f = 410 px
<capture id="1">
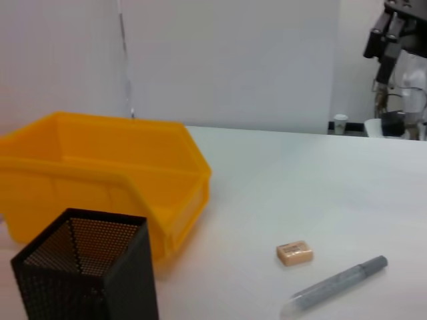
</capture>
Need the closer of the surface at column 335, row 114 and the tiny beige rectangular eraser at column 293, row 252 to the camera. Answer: That's the tiny beige rectangular eraser at column 293, row 252.
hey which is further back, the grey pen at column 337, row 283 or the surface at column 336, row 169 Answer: The surface at column 336, row 169 is the farther one.
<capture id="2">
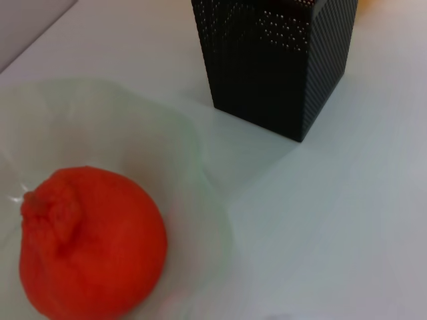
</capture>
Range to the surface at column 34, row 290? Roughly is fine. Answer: That's 21 centimeters.
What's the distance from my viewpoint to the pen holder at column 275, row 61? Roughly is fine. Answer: 22 centimeters.
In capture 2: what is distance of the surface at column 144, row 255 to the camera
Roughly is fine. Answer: 21 centimeters or so.
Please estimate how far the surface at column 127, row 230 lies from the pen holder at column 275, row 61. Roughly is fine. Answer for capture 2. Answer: They're about 12 centimeters apart.
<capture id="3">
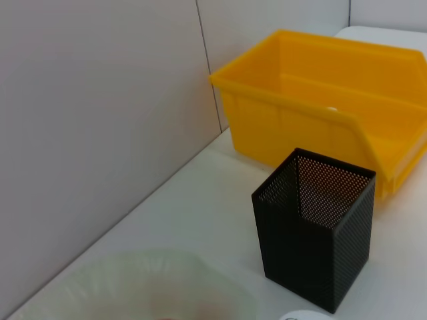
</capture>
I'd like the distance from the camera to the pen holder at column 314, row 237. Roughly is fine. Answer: That's 30 centimeters.
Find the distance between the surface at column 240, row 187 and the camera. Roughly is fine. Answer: About 50 centimeters from the camera.
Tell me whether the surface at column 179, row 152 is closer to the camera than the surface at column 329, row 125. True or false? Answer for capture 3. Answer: false
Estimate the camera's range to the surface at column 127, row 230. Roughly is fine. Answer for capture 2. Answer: It's roughly 21 centimeters from the lens.
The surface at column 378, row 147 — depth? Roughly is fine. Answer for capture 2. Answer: About 27 centimeters.
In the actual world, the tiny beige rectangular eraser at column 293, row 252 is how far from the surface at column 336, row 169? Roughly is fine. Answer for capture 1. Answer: Best guess: 25 centimeters.
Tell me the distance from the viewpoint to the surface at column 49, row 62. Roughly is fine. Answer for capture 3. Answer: About 36 centimeters.
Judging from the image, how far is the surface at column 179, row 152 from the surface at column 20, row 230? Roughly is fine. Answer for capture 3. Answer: 21 centimeters
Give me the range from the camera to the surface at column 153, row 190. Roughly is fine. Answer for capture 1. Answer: Maybe 52 centimeters.
